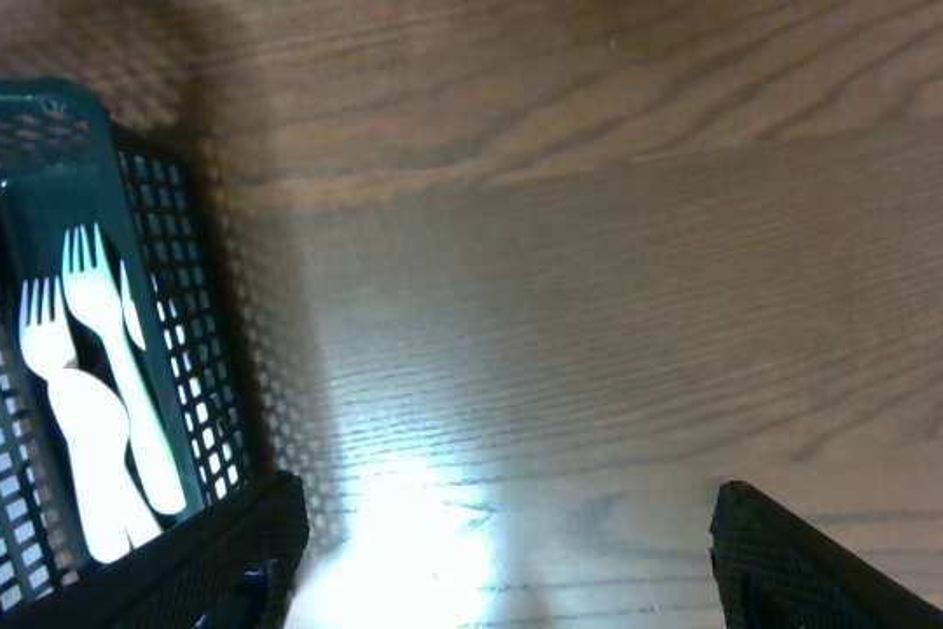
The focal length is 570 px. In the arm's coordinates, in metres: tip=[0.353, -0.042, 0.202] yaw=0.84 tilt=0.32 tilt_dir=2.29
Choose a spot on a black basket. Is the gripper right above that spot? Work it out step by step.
Black basket: pixel (53, 172)
Where the gripper would land: (491, 333)
Error right in the image ≈ -0.223 m
Error up in the image ≈ 0.084 m
Image right, in the arm's axes = (cos(yaw), sin(yaw)) = (cos(0.84), sin(0.84)) = (0.667, 0.745)
Image up, in the arm's axes = (-sin(yaw), cos(yaw)) = (-0.745, 0.667)
Move = error right · image right + error up · image up = -0.223 · (0.667, 0.745) + 0.084 · (-0.745, 0.667) = (-0.211, -0.110) m
Goal = tip + move = (0.353, -0.042) + (-0.211, -0.110) = (0.142, -0.152) m
Length of the move = √((-0.211)² + (-0.110)²) = 0.238 m
Lined up (within 0.02 m)? 0.238 ≥ 0.02, so no
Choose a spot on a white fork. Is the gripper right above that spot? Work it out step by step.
White fork: pixel (88, 282)
Where the gripper would land: (491, 333)
Error right in the image ≈ -0.204 m
Error up in the image ≈ 0.028 m
Image right, in the arm's axes = (cos(yaw), sin(yaw)) = (cos(0.84), sin(0.84)) = (0.667, 0.745)
Image up, in the arm's axes = (-sin(yaw), cos(yaw)) = (-0.745, 0.667)
Move = error right · image right + error up · image up = -0.204 · (0.667, 0.745) + 0.028 · (-0.745, 0.667) = (-0.157, -0.133) m
Goal = tip + move = (0.353, -0.042) + (-0.157, -0.133) = (0.196, -0.175) m
Length of the move = √((-0.157)² + (-0.133)²) = 0.206 m
Lined up (within 0.02 m)? 0.206 ≥ 0.02, so no
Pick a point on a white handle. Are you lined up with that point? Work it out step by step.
White handle: pixel (154, 462)
Where the gripper would land: (491, 333)
Error right in the image ≈ -0.179 m
Error up in the image ≈ -0.068 m
Image right, in the arm's axes = (cos(yaw), sin(yaw)) = (cos(0.84), sin(0.84)) = (0.667, 0.745)
Image up, in the arm's axes = (-sin(yaw), cos(yaw)) = (-0.745, 0.667)
Move = error right · image right + error up · image up = -0.179 · (0.667, 0.745) + (-0.068) · (-0.745, 0.667) = (-0.069, -0.179) m
Goal = tip + move = (0.353, -0.042) + (-0.069, -0.179) = (0.284, -0.221) m
Length of the move = √((-0.069)² + (-0.179)²) = 0.192 m
Lined up (within 0.02 m)? 0.192 ≥ 0.02, so no
